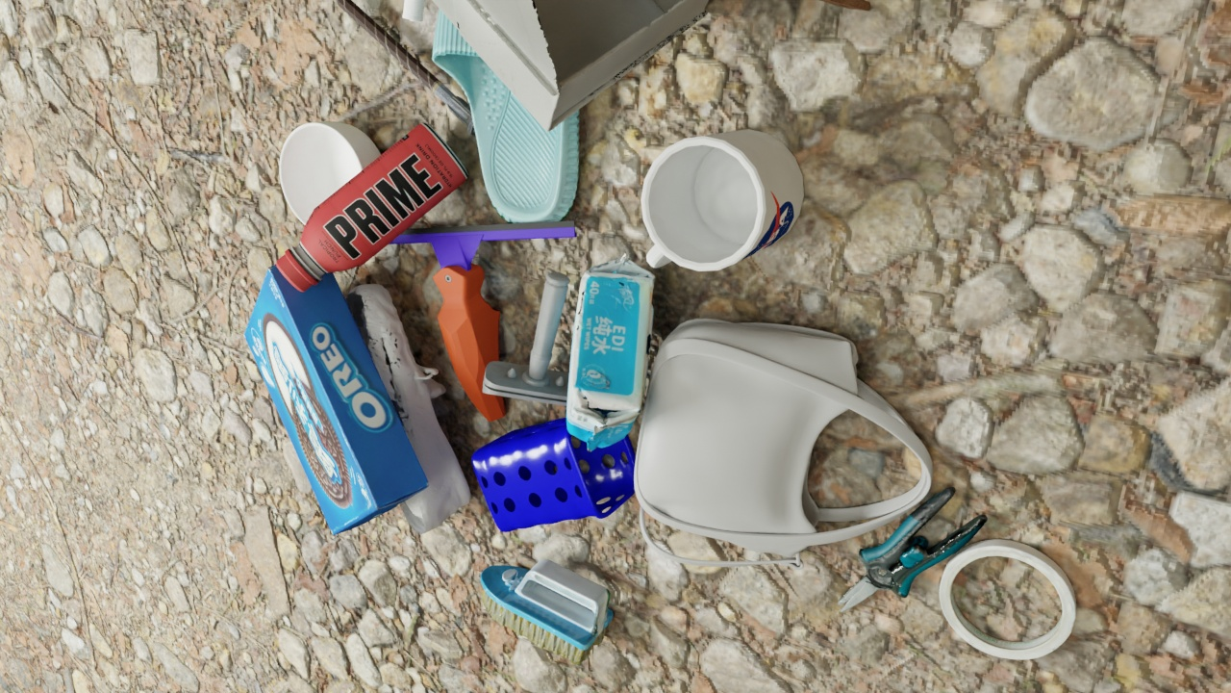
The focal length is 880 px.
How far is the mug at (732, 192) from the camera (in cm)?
64.5
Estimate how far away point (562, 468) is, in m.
0.740
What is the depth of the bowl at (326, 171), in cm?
83.1
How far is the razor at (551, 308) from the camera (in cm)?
75.1
